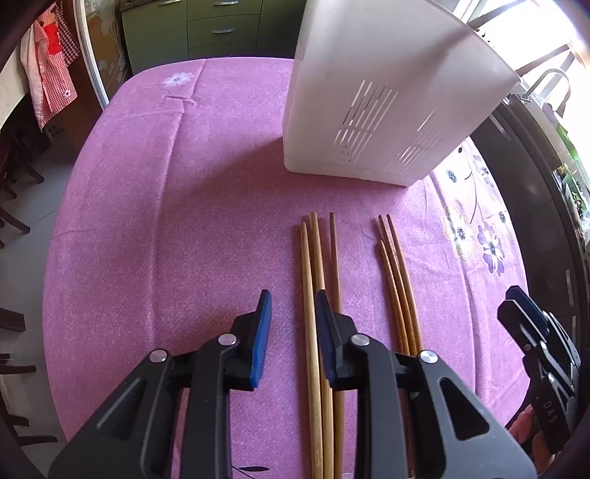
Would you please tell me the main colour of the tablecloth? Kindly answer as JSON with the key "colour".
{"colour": "purple"}
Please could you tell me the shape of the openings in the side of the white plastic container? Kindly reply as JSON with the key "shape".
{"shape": "narrow slots"}
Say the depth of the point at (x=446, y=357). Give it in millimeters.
146
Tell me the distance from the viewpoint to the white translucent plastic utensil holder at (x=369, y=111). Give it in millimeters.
116
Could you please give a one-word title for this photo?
Sticks
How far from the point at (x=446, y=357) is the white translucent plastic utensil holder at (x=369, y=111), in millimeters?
205
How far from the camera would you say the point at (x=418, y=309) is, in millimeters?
158
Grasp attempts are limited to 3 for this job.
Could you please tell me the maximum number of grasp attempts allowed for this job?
3 attempts
